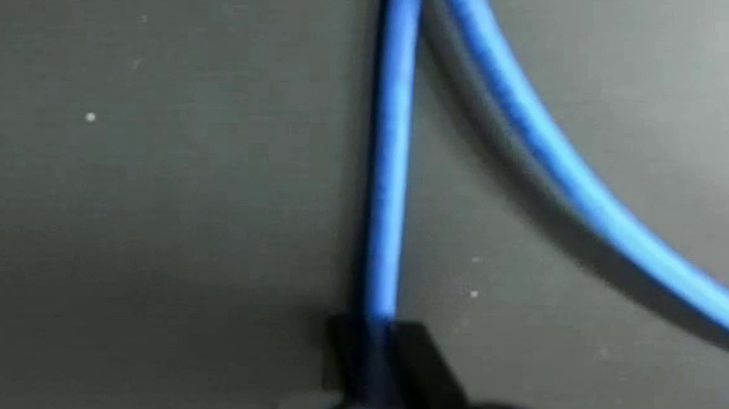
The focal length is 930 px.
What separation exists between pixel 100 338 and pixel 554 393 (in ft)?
0.286

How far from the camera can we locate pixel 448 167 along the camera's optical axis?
17.1 centimetres

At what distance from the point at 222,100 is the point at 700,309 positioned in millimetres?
91

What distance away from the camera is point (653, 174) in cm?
17.7

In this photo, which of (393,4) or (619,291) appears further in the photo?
(619,291)

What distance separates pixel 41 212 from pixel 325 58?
5.6cm

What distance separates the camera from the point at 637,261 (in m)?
0.169

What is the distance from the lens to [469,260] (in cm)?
17.5

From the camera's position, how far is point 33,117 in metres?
0.155

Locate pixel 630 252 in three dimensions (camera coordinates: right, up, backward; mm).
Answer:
(44, -9, -168)

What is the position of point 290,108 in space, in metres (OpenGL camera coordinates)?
(-0.013, 0.017, -0.163)

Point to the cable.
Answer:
(394, 110)

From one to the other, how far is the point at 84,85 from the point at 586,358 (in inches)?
4.18

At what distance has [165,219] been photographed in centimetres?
16.3

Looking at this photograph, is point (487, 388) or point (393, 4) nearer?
point (393, 4)

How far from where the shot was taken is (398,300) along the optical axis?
17.4 centimetres

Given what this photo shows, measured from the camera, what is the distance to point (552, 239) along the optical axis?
0.177 meters
